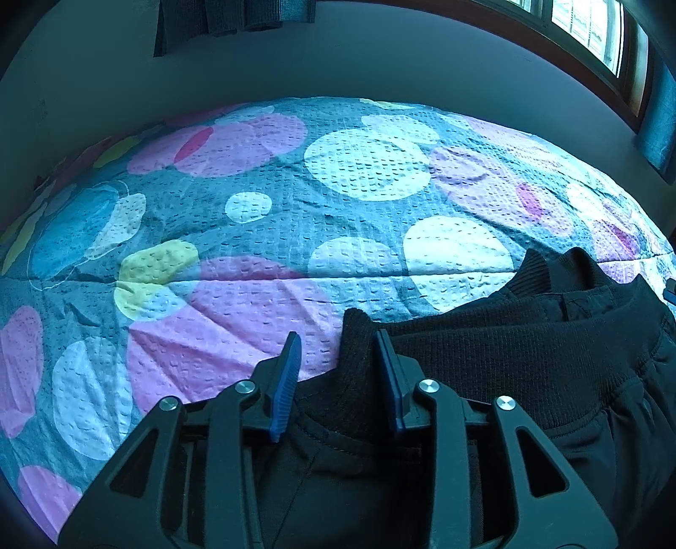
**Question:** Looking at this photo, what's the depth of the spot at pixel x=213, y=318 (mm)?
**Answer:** approx. 128 millimetres

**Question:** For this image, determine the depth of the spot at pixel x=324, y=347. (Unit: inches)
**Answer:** approx. 4.8 inches

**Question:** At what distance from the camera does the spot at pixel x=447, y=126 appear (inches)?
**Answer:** approx. 10.8 inches

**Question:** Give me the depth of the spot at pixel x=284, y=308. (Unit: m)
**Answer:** approx. 0.133 metres

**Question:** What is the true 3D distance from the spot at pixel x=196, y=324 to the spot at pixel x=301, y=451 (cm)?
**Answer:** approx. 8.5 centimetres

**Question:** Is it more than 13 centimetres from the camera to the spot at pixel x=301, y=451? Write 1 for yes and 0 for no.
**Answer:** 0

